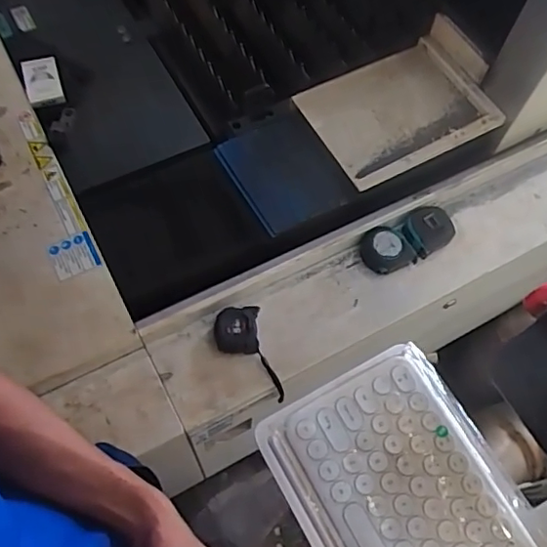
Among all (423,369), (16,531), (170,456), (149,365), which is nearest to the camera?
(16,531)

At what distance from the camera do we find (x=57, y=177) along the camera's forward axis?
3.019ft

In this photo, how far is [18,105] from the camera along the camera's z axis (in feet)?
3.196

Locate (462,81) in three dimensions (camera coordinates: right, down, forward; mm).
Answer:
(347, -352, 1027)

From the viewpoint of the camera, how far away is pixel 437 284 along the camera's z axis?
92.6cm

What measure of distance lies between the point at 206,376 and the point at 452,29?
0.765m

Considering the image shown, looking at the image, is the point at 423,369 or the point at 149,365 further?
the point at 149,365

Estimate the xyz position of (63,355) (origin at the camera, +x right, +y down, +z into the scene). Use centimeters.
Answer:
(-28.7, 11.2, 76.8)

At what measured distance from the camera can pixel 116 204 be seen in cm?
90.9

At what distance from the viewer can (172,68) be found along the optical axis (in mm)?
1114

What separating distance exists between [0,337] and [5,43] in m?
0.620

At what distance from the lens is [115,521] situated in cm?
51.2

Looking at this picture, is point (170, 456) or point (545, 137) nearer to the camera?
point (545, 137)

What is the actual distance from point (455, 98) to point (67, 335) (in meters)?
0.784

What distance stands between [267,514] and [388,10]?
1315mm

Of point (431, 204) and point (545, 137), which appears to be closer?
point (431, 204)

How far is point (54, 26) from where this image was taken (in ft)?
3.578

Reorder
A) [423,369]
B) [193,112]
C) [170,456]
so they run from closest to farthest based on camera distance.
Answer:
[423,369]
[193,112]
[170,456]

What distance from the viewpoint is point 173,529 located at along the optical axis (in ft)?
1.671

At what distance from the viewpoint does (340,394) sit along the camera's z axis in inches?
19.30

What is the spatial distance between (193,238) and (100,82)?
1.299ft

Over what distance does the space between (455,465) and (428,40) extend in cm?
85.3

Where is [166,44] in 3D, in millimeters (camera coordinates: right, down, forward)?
(-215, -461, 1127)
